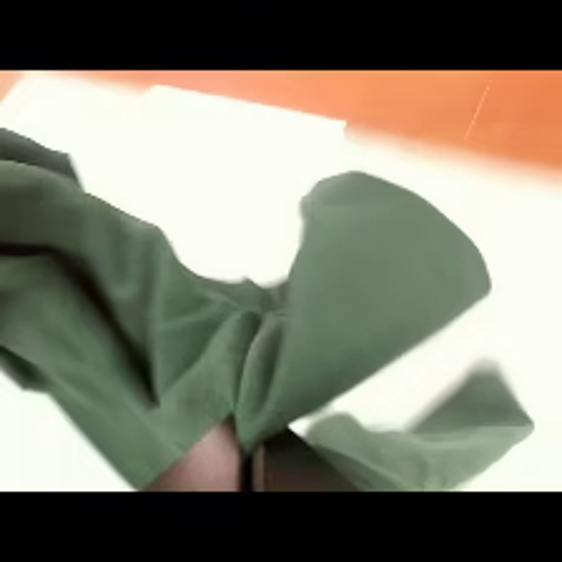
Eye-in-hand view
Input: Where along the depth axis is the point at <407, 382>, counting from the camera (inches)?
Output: 22.1 inches
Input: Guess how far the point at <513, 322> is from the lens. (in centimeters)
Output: 55.4 centimeters
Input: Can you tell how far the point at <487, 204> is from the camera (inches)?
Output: 23.9 inches
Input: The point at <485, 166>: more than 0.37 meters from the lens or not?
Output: yes
